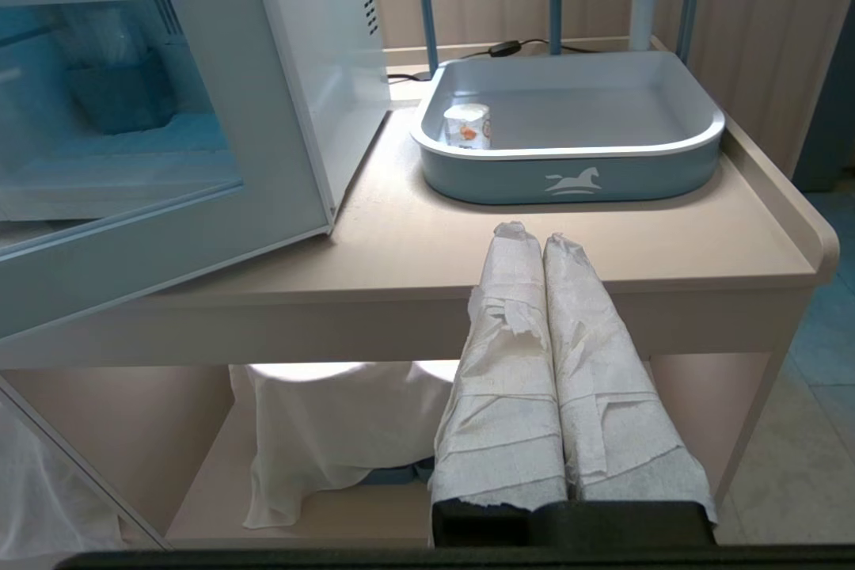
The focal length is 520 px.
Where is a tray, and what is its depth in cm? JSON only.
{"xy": [608, 121], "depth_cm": 70.4}
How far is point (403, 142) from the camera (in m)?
0.67
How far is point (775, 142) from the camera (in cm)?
107.6
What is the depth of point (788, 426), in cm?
134.3
